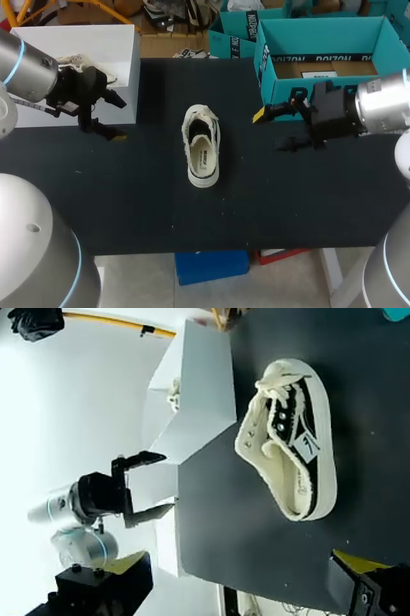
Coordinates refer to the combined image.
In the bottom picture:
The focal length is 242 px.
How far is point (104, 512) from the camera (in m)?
0.371
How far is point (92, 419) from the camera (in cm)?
143.9
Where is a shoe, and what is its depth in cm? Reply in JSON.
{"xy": [291, 437], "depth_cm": 29.6}
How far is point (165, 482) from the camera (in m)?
1.700
